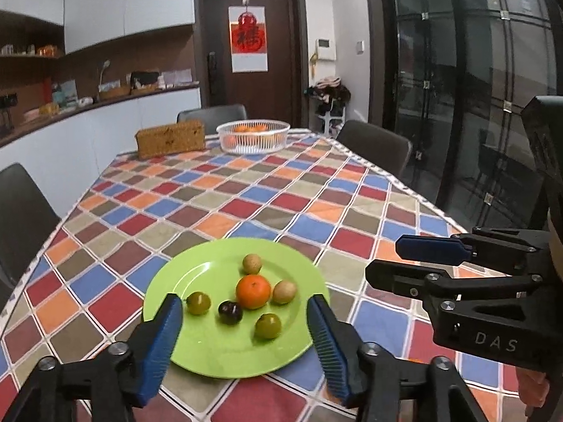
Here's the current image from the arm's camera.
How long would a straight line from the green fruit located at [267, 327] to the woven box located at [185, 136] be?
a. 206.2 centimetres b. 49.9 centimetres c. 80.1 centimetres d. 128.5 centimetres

c. 80.1 centimetres

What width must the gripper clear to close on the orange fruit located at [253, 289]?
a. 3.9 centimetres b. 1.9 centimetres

a. 3.9 centimetres

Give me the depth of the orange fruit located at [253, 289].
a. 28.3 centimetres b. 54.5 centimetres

a. 28.3 centimetres

